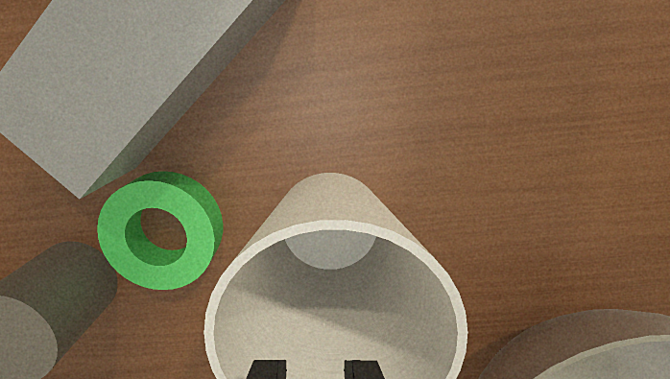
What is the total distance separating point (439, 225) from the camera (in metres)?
0.228

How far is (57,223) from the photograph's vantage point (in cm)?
22.2

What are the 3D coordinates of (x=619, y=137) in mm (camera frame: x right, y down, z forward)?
(142, -26, 217)

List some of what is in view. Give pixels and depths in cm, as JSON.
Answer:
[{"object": "cup", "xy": [337, 303], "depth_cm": 20.3}, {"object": "cylinder", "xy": [35, 313], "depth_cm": 17.4}, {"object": "block", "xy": [129, 57], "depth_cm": 14.8}]

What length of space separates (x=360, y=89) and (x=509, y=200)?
3.86 inches

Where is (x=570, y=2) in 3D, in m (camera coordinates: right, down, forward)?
(0.108, -0.086, 0.197)

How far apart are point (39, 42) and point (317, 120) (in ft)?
0.393

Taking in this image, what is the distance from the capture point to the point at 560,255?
0.235 m

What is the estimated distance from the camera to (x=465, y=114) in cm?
21.1

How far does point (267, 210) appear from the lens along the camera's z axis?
223 millimetres

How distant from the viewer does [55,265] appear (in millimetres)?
200

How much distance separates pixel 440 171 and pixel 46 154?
0.590 feet

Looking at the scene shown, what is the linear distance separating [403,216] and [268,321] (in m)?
0.094

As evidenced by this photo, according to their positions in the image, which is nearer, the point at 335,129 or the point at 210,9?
the point at 210,9

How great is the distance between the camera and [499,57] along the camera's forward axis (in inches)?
8.01

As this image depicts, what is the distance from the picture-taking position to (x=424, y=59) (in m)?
0.203

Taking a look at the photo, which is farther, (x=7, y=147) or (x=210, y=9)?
(x=7, y=147)
